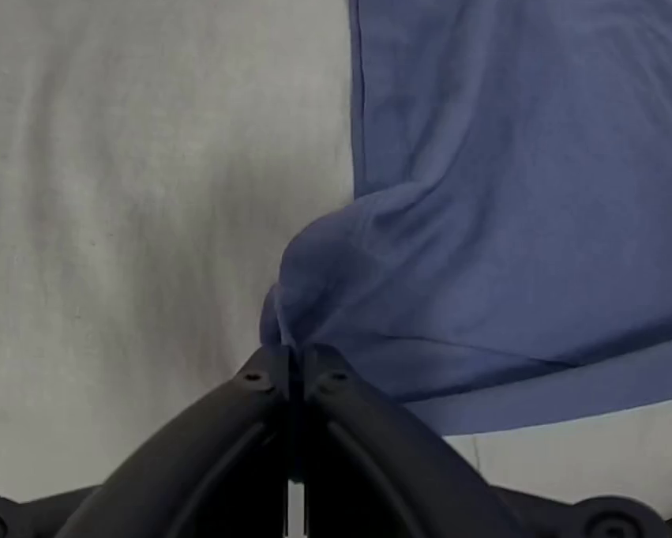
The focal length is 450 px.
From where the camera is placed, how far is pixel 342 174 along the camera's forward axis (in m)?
0.191

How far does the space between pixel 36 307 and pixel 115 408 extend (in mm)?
51

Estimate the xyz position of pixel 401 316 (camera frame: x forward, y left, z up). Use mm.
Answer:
(176, -25, -19)

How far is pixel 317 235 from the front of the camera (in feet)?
0.578

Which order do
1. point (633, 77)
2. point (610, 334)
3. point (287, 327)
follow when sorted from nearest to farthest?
point (287, 327)
point (610, 334)
point (633, 77)

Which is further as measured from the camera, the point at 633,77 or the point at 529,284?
the point at 633,77

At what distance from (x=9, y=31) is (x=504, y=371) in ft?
0.997

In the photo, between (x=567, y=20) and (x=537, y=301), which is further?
(x=567, y=20)

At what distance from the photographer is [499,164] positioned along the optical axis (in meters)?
0.207

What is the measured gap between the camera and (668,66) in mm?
267

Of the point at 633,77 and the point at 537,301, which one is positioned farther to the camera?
the point at 633,77

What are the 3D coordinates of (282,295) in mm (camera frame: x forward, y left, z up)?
(170, 20, -10)

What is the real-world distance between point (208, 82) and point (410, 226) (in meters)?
0.115

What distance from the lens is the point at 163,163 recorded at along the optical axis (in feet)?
0.582

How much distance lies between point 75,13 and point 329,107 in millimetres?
156

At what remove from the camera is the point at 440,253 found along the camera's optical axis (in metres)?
0.183

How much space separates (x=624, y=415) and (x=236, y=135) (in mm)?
229

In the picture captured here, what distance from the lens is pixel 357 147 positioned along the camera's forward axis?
7.75 inches

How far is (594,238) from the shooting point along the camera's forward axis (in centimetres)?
20.7

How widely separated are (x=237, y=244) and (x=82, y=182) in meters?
0.073

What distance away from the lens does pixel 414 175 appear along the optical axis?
19.5 cm

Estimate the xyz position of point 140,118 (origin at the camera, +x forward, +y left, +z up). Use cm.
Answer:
(18.1, 8.8, 6.5)

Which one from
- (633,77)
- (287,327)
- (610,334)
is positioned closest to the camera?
(287,327)
